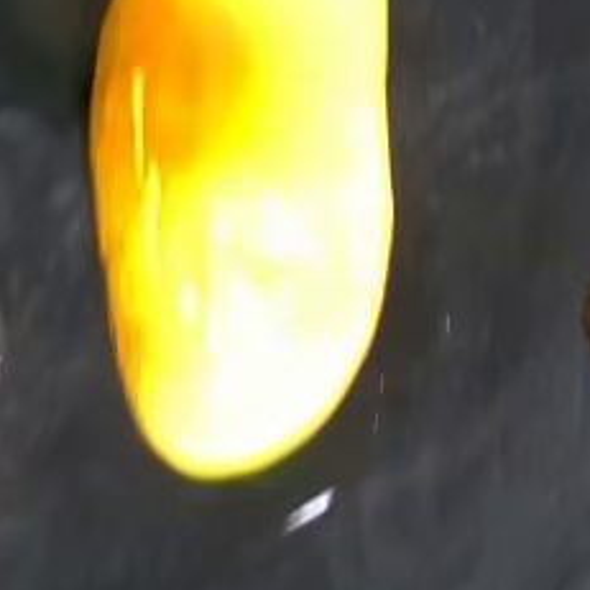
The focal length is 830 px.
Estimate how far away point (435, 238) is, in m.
0.241
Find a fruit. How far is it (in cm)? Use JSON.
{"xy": [243, 169], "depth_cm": 14.3}
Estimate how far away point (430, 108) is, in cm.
21.7
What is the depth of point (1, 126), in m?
0.156
